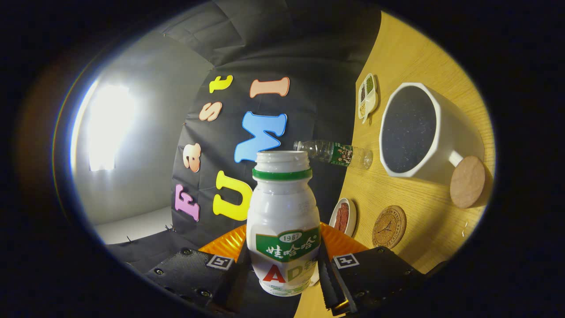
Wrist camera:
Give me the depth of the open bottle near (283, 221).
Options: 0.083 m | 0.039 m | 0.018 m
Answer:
0.083 m
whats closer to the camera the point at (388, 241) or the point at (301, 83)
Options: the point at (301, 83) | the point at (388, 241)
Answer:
the point at (388, 241)
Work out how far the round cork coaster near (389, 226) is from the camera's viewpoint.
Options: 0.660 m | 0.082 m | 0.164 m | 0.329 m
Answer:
0.164 m
